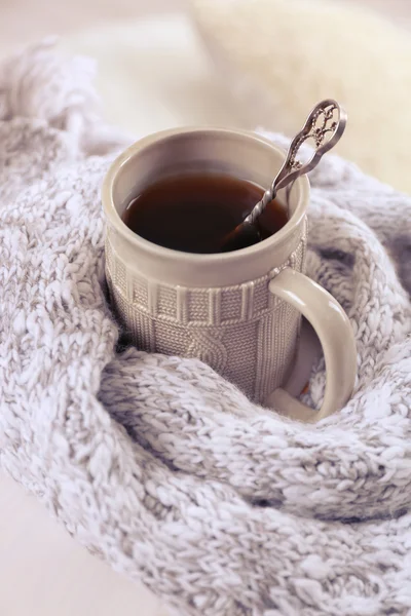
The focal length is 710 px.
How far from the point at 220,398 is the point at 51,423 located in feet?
0.33

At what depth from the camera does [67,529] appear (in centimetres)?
45

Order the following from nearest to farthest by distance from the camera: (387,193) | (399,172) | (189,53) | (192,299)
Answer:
1. (192,299)
2. (387,193)
3. (399,172)
4. (189,53)

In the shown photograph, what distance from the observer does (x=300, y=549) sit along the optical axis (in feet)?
1.34

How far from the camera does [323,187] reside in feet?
2.14

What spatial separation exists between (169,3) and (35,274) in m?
0.72

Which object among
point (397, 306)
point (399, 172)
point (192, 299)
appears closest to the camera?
point (192, 299)

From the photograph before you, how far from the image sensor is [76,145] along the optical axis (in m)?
0.71

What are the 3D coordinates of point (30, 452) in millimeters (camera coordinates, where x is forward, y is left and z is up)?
(437, 107, -88)

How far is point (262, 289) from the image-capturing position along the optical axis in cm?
42

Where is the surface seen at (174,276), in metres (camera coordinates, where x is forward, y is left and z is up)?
(0.40, 0.02, 0.02)

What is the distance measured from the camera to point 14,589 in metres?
0.48

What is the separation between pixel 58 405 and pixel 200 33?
0.59 meters

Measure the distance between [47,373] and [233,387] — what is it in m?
0.12

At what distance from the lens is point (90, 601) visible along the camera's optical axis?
473 mm

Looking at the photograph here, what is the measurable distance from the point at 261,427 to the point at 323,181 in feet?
0.98

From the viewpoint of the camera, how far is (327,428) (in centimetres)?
46

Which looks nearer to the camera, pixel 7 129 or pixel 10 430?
pixel 10 430

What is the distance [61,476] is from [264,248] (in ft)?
0.58

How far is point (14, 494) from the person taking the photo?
0.52 metres

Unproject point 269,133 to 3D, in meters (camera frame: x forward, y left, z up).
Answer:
(0.67, -0.06, 0.16)

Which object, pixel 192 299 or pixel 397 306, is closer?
pixel 192 299
